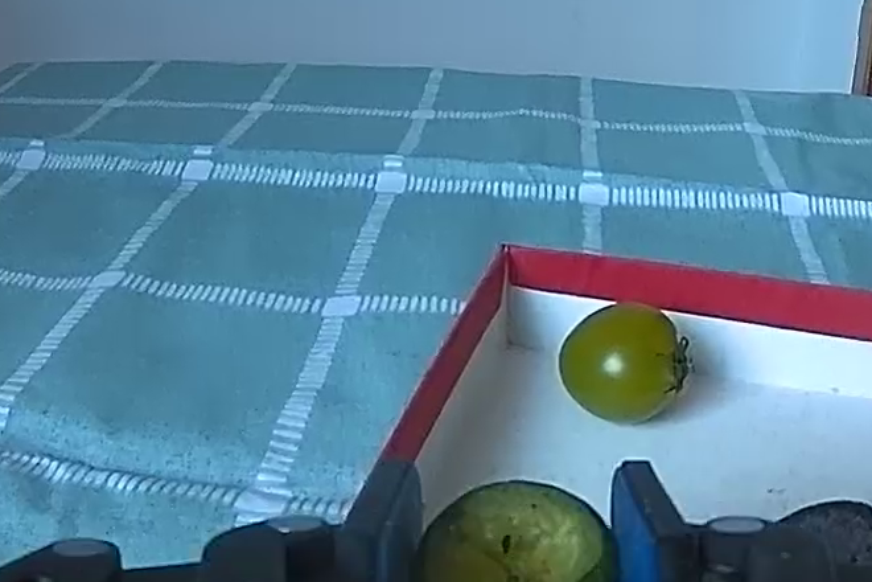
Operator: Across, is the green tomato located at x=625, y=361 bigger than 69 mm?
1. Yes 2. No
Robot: 2. No
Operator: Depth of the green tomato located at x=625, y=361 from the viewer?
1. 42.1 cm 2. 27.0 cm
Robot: 2. 27.0 cm
